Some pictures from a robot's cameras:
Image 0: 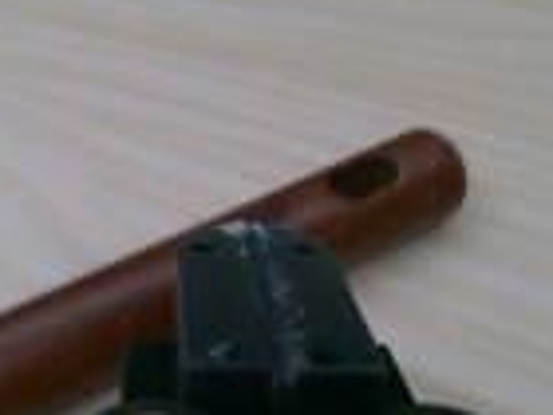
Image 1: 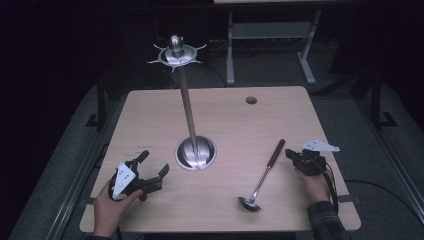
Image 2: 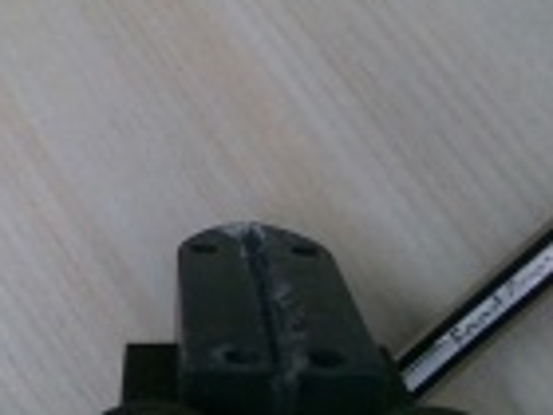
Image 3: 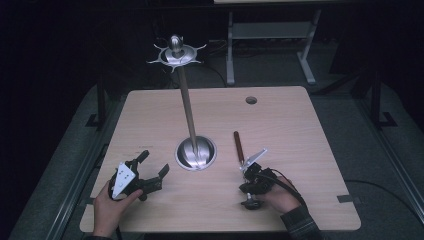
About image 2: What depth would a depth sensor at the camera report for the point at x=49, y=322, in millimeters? 118 mm
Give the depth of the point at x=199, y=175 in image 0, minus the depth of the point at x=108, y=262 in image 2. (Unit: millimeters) 57 mm
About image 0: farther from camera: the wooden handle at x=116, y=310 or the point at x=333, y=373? The wooden handle at x=116, y=310
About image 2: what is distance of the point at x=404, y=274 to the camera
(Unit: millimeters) 118 mm
